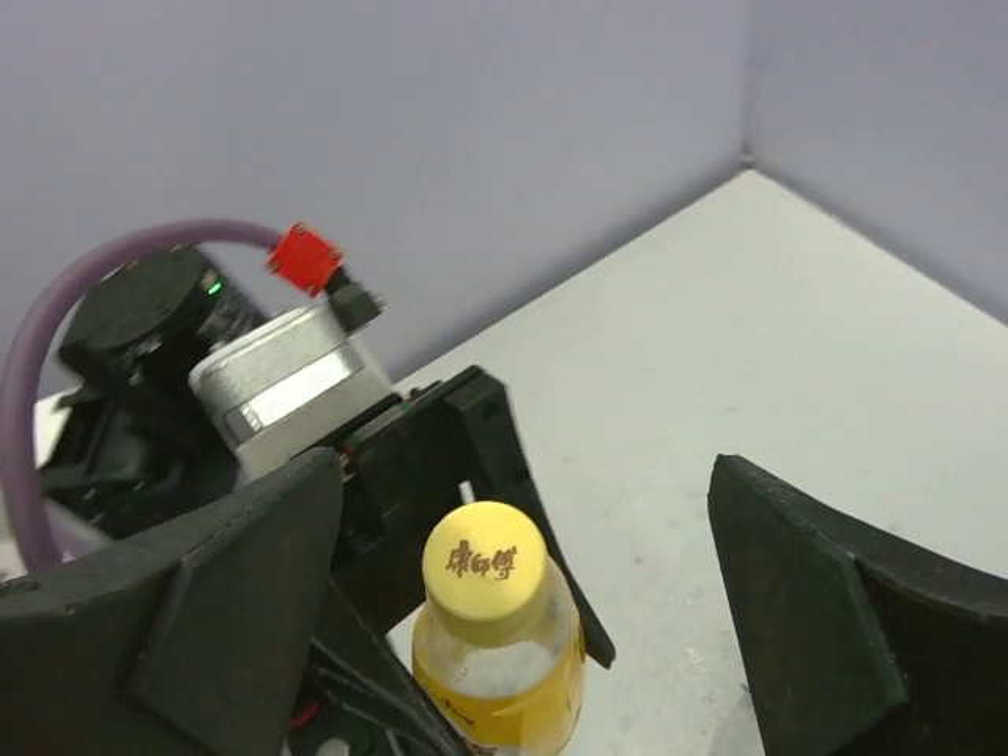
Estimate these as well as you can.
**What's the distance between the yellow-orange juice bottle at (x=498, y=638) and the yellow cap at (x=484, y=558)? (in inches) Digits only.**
0.9

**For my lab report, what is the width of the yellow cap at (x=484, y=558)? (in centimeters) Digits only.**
2.9

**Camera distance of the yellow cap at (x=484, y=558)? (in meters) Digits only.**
0.166

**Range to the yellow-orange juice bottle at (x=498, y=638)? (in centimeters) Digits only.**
17.1

